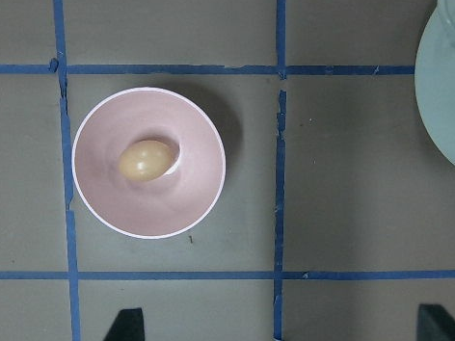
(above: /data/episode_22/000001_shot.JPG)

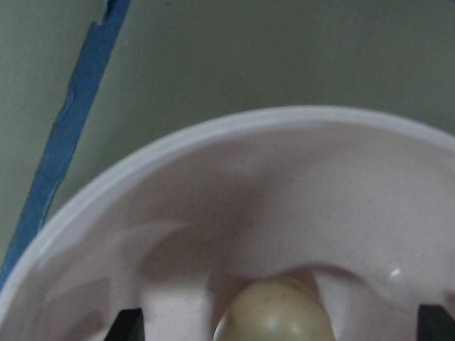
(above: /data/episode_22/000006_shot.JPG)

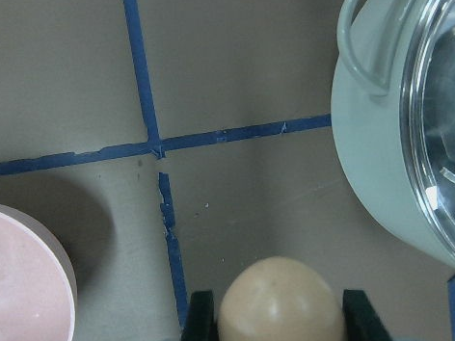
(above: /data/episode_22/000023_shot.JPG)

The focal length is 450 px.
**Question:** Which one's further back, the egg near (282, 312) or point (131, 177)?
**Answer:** point (131, 177)

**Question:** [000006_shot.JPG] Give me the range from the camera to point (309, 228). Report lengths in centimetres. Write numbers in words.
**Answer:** sixteen centimetres

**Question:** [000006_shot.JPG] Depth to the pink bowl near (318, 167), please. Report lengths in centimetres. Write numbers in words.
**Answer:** sixteen centimetres

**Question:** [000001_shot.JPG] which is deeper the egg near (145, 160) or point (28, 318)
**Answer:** point (28, 318)

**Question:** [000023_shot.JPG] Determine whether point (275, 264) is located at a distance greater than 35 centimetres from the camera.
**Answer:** no

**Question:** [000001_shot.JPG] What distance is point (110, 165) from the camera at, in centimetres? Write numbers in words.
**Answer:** forty-nine centimetres

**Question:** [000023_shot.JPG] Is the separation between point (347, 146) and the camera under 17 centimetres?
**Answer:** no

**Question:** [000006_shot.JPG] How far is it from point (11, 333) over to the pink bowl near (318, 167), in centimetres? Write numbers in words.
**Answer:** thirteen centimetres

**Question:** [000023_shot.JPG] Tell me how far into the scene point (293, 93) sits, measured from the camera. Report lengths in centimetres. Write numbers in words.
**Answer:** thirty-six centimetres

